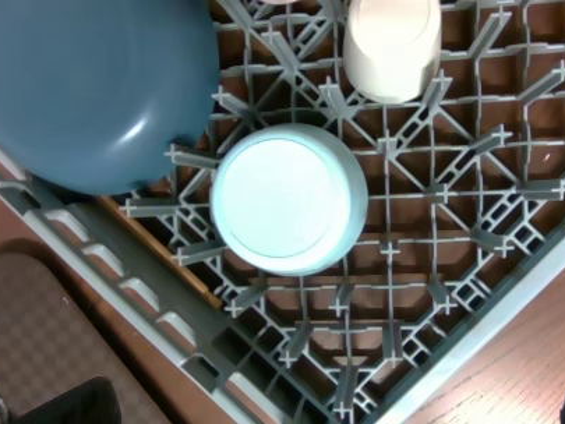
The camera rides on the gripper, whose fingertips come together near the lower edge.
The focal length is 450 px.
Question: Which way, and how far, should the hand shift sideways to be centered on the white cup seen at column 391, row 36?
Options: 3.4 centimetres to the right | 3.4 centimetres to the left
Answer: 3.4 centimetres to the right

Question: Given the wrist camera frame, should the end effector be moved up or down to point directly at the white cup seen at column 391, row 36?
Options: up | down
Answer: up

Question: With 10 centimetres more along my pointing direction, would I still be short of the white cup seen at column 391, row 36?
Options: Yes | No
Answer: Yes

